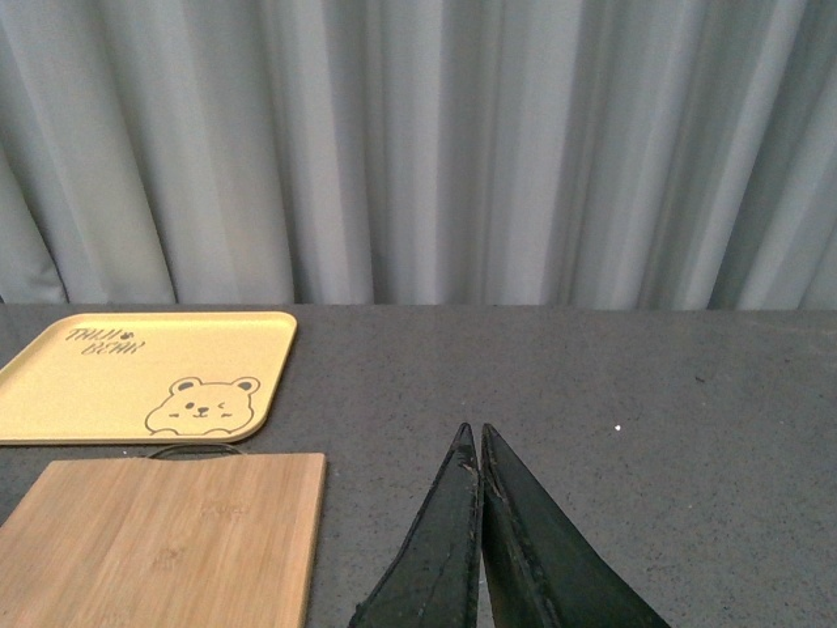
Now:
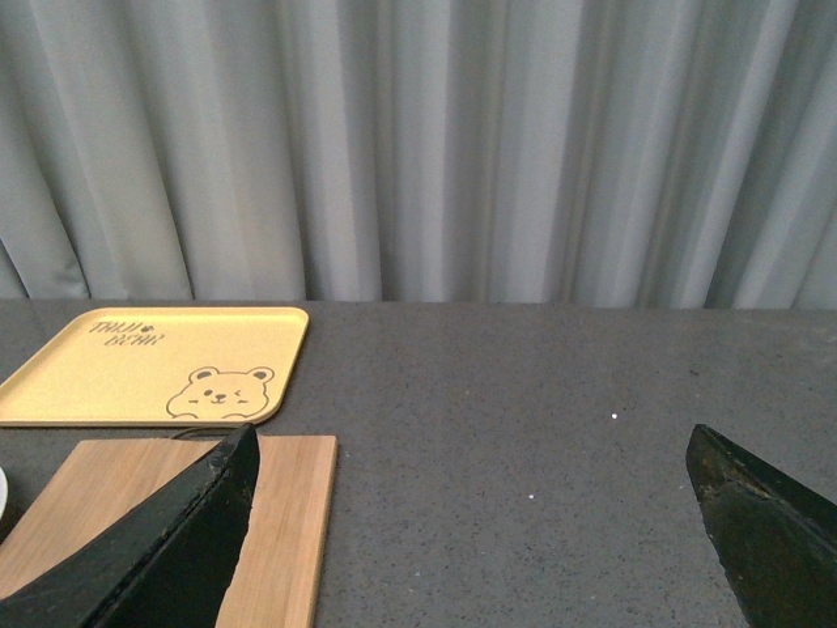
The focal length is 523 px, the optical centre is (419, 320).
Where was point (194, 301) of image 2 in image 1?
[176, 305]
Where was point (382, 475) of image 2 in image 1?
[373, 496]
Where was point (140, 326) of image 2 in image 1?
[120, 333]
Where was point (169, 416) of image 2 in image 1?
[148, 432]
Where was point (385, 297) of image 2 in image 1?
[377, 300]
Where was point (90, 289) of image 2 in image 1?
[68, 293]
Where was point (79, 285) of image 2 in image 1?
[56, 289]
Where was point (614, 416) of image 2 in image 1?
[617, 428]
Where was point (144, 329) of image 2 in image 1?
[124, 336]
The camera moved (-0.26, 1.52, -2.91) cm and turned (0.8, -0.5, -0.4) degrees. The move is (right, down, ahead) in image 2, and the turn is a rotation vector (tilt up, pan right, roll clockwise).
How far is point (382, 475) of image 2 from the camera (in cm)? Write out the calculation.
Match in image 1: (373, 496)
Lens distortion: small
Without the rotation = (373, 496) rotated by (-0.8, 0.5, 0.4) degrees = (376, 504)
Disparity in y = 504 - 475 = 29 px
Pixels from centre = 504 - 320 = 184 px
Depth = (focal length · move down - pixels from centre · move ahead) / disparity = (523 · 1.52 - 184 · (-2.91)) / 29 = (794.96 - (-535.44)) / 29 = 1330.4 / 29 = 45.9 cm
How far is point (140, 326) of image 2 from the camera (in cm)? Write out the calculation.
Match in image 1: (120, 333)
Lens distortion: small
Without the rotation = (120, 333) rotated by (-0.8, 0.5, 0.4) degrees = (126, 338)
Disparity in x = 126 - 140 = -14 px
Pixels from centre = 126 - 419 = -293 px
Depth = (focal length · move right - pixels from centre · move ahead) / disparity = (523 · (-0.26) - (-293) · (-2.91)) / (-14) = (-135.98 - 852.63) / (-14) = -988.61 / (-14) = 70.6 cm
